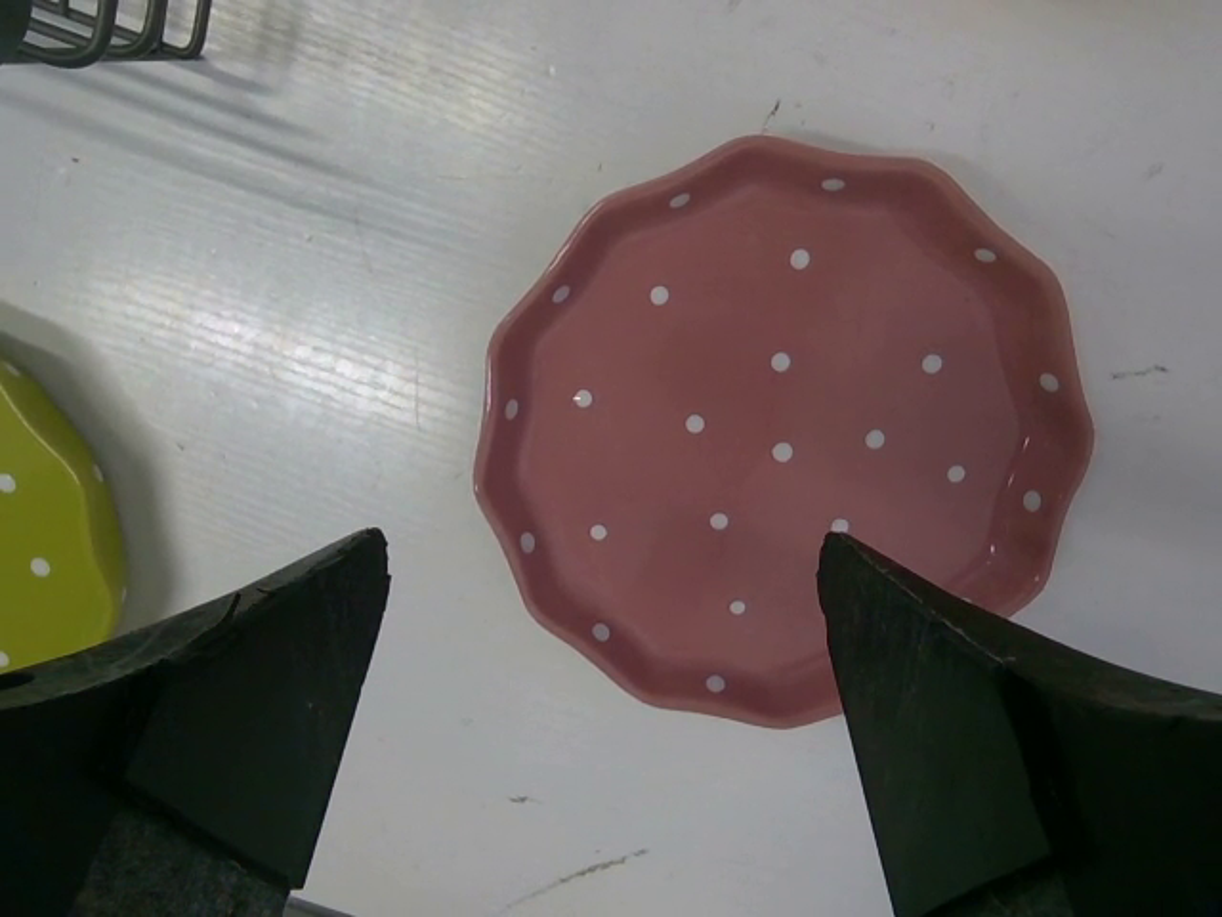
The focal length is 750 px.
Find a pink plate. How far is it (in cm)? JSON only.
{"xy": [787, 342], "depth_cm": 24.7}
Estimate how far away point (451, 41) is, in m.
0.235
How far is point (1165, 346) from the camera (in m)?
0.248
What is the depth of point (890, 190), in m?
0.224
